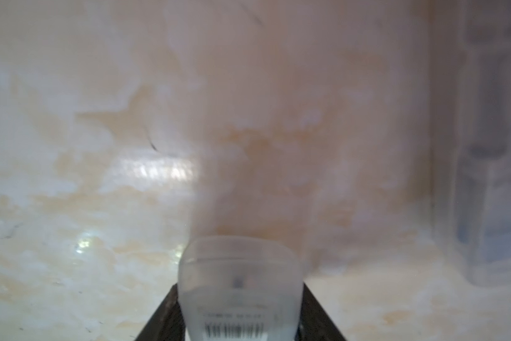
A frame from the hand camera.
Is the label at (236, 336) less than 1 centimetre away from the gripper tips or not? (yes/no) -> no
